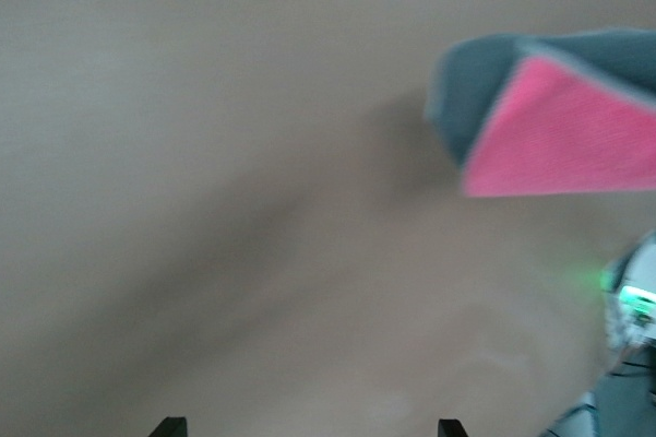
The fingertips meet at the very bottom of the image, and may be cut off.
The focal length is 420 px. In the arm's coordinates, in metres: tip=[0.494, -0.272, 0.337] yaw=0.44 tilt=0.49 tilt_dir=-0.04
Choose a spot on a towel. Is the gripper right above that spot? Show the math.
Towel: pixel (576, 114)
Spot straight below the gripper: (195, 239)
Offset right in the picture ≈ 0.242 m
Offset up in the picture ≈ 0.120 m
Picture right, in the arm's axes = (cos(yaw), sin(yaw)) = (cos(0.44), sin(0.44)) = (0.905, 0.426)
Picture up, in the arm's axes = (-sin(yaw), cos(yaw)) = (-0.426, 0.905)
Move = offset right * picture right + offset up * picture up = 0.242 * (0.905, 0.426) + 0.120 * (-0.426, 0.905) = (0.168, 0.212) m
Goal = tip + move = (0.494, -0.272) + (0.168, 0.212) = (0.662, -0.060) m
Length of the move = sqrt(0.168^2 + 0.212^2) = 0.270 m
Lined up (within 0.02 m)? 0.270 >= 0.02, so no
